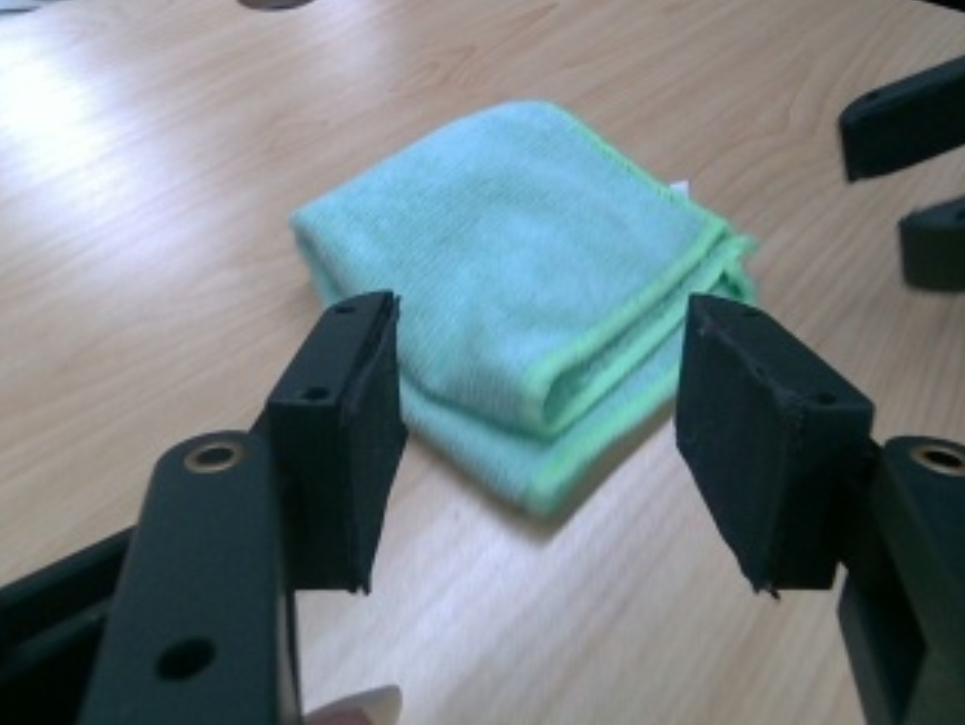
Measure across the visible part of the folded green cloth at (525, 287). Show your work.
Real size ≈ 12.2 cm
Edges: (378, 163), (664, 405)
Apparent size = √((664 - 378)² + (405 - 163)²) = 375 px
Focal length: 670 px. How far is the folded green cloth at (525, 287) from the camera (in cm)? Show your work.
Distance = focal length × real size / apparent size = 670 × 12.2 / 375 = 21.8 cm
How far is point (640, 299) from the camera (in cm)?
20.9
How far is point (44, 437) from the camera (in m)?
0.20
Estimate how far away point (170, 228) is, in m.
0.26
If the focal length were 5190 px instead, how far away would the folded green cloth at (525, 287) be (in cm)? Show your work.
Distance = focal length × real size / apparent size = 5190 × 12.2 / 375 = 168.8 cm
